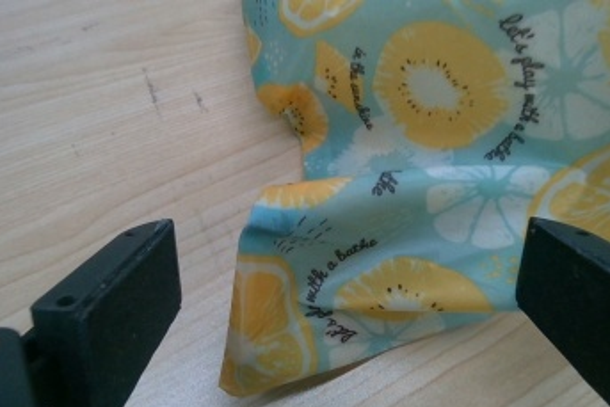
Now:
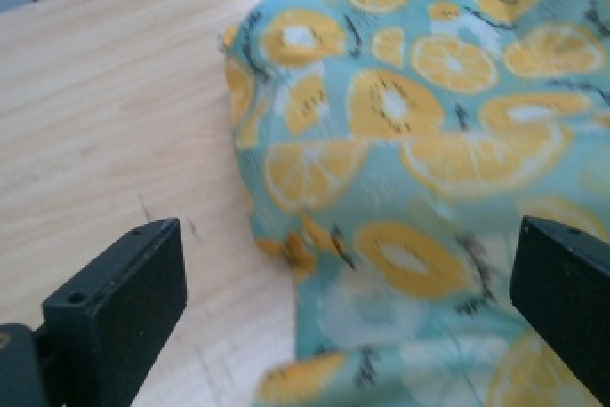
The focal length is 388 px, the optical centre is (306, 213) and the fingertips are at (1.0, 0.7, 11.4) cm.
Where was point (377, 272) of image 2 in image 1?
[396, 124]
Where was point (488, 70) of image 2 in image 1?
out of view
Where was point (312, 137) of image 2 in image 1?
out of view
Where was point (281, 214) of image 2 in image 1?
[296, 47]
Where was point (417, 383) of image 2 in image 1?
[442, 206]
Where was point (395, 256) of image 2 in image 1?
[422, 88]
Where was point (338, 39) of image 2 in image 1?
out of view
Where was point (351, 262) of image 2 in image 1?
[367, 117]
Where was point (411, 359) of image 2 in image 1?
[438, 175]
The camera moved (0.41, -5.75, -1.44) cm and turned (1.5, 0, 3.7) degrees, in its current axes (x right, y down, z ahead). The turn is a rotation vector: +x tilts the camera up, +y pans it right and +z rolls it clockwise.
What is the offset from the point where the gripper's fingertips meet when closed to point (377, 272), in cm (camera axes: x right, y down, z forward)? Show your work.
Match in image 1: (396, 124)
Lens distortion: small
With the camera's turn undone = (396, 124) rotated by (-1.5, 0, -3.7) degrees = (390, 129)
Shift in y = 129 − 272 = -143 px
Pixels from centre = 129 − 213 = -84 px
Depth = (focal length × move down − pixels from centre × move ahead) ÷ shift = (388 × (-5.75) − (-84) × (-1.44)) ÷ (-143) = (-2231 − 120.96) ÷ (-143) = -2351.96 ÷ (-143) = 16.4 cm
Right of the camera = (x − centre x) × depth ÷ focal length = (377 − 306) × 16.4 ÷ 388 = 3.0 cm
Down from the camera = (y − centre y) × depth ÷ focal length = (272 − 213) × 16.4 ÷ 388 = 2.5 cm
Offset = (right, down, depth) − fingertips = (3.0, 2.5, 16.4) − (1.0, 0.7, 11.4) = (2.0, 1.8, 5.0) cm
Between the fingers? no
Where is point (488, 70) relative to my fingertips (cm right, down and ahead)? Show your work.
Match in image 1: out of view, so can't triangulate
Depth by eye ≈ 21.4 cm
Right of the camera = (x − centre x) × depth ÷ focal length = (488 − 306) × 21.4 ÷ 388 = 10.0 cm
Down from the camera = (y − centre y) × depth ÷ focal length = (70 − 213) × 21.4 ÷ 388 = -7.9 cm
Offset = (right, down, depth) − fingertips = (10.0, -7.9, 21.4) − (1.0, 0.7, 11.4) = (9.0, -8.6, 10.0) cm
Between the fingers? no
